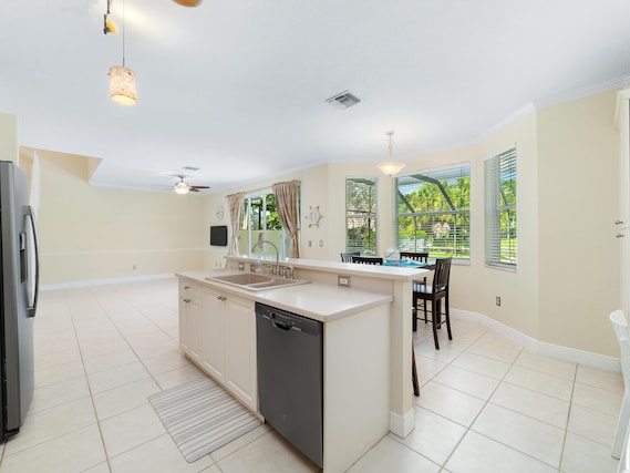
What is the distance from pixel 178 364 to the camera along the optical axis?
277cm

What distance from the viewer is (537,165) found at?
2.97 meters

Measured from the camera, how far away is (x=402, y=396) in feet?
5.88

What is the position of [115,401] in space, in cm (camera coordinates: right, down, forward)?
(-156, 129, 216)

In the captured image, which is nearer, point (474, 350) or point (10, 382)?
point (10, 382)

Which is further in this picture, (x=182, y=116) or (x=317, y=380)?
(x=182, y=116)

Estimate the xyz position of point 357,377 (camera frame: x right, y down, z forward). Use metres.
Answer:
(0.24, 0.79, 1.59)

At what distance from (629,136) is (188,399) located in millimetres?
3723

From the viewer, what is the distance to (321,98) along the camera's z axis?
2.83 meters

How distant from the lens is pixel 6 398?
5.57 feet

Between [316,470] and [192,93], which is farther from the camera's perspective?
[192,93]

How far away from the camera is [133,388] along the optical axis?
92.8 inches

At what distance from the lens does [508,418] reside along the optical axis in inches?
77.5

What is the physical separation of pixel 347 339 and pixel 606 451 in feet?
5.44

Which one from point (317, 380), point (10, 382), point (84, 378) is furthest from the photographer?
point (84, 378)

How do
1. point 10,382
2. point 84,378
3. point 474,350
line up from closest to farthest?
1. point 10,382
2. point 84,378
3. point 474,350

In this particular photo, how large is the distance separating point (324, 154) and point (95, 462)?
4.42m

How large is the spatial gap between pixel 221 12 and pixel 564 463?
10.8 feet

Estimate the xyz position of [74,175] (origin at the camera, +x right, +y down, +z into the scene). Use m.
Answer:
(-5.73, -1.45, 6.56)

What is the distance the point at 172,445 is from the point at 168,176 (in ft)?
19.5

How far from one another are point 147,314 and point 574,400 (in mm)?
5243

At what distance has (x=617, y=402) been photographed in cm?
210

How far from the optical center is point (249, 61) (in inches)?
87.2
